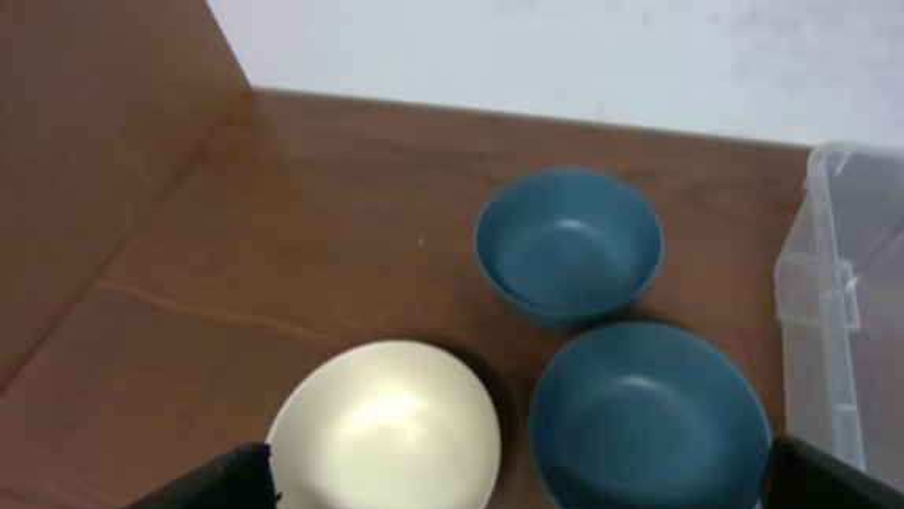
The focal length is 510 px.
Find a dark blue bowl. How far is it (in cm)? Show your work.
Location: (569, 230)
Endpoints: (510, 302), (627, 185)
Span in the image = √((627 - 510)² + (302 - 185)²) = 165 px
True span ≈ 15.7 cm
Depth = focal length · true span / span in the image = 510 · 15.7 / 165 = 48.5 cm
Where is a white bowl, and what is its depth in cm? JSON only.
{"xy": [383, 438], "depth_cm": 42.8}
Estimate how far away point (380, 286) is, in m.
0.52
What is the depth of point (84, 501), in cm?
41.3
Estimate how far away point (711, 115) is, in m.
0.59
